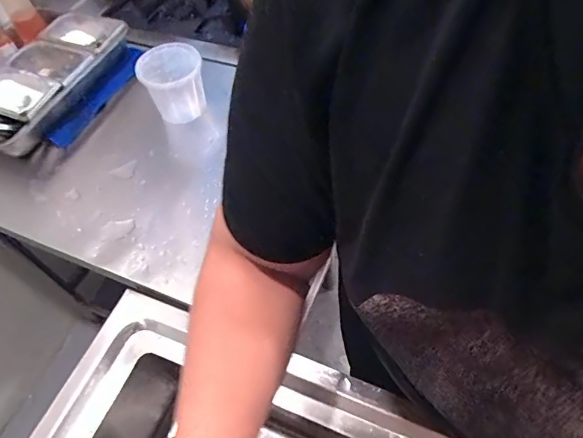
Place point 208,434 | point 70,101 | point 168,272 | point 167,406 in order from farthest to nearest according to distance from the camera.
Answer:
point 70,101 → point 167,406 → point 168,272 → point 208,434

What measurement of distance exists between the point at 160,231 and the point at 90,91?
0.383 meters

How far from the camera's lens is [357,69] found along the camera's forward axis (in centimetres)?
20.1

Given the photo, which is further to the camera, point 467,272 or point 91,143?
point 91,143

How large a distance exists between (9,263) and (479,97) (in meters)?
1.214

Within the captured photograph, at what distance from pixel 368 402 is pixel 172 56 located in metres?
0.658

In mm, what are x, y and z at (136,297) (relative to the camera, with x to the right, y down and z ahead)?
(-235, 119, 654)

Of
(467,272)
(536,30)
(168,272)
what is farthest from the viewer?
(168,272)

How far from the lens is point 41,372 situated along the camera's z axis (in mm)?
1256

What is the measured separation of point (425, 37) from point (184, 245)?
0.548 metres

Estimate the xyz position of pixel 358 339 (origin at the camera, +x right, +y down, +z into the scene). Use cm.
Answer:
(10.5, 18.8, 67.5)

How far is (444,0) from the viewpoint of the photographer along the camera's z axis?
0.173m

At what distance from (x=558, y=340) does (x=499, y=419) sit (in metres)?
0.134

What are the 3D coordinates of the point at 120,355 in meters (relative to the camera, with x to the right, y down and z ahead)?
(-0.241, 0.193, 0.608)

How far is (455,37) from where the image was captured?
17.5 centimetres

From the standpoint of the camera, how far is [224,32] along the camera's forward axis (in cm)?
100.5

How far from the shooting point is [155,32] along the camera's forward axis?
39.83 inches

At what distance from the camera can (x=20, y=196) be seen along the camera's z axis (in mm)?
721

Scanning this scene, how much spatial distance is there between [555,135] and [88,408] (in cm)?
62.0

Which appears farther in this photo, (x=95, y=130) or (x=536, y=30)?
(x=95, y=130)

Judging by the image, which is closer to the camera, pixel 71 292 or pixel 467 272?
pixel 467 272

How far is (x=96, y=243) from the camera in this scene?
681 mm

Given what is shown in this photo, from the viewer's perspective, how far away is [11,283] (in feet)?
3.677
